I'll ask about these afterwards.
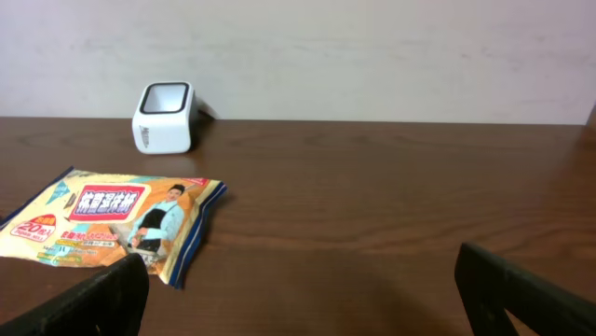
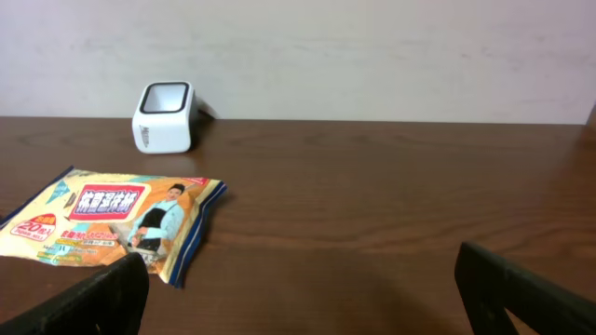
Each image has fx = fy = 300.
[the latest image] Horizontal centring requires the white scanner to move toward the right.
